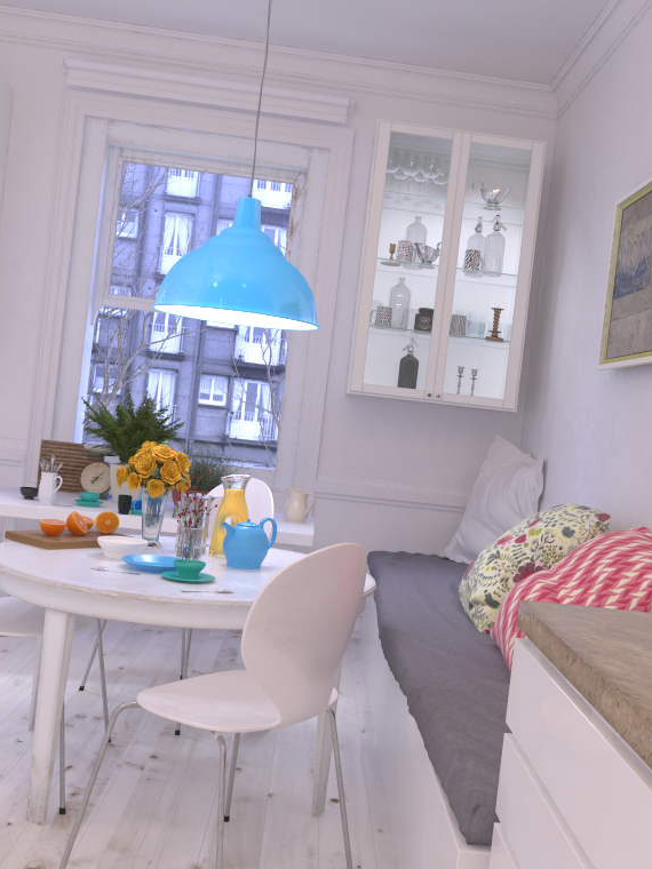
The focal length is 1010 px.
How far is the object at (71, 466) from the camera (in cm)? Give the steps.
Opposite edges: (39, 457), (102, 457)
Physical size ≈ 29.9 cm
Apparent size = 102 − 39 = 63 px
Depth = focal length × physical size ÷ apparent size = 1010 × 29.9 ÷ 63 = 479.3 cm
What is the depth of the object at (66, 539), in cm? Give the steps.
Opposite edges: (5, 538), (144, 542)
Physical size ≈ 44.1 cm
Apparent size = √((144 − 5)² + (542 − 538)²) = 139 px
Depth = focal length × physical size ÷ apparent size = 1010 × 44.1 ÷ 139 = 320.4 cm
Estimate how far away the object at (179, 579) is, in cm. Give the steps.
Opposite edges: (161, 575), (215, 578)
Physical size ≈ 14.9 cm
Apparent size = √((215 − 161)² + (578 − 575)²) = 54 px
Depth = focal length × physical size ÷ apparent size = 1010 × 14.9 ÷ 54 = 278.7 cm
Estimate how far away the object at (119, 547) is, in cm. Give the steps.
Opposite edges: (97, 541), (148, 547)
Physical size ≈ 15.1 cm
Apparent size = √((148 − 97)² + (547 − 541)²) = 51 px
Depth = focal length × physical size ÷ apparent size = 1010 × 15.1 ÷ 51 = 299.0 cm
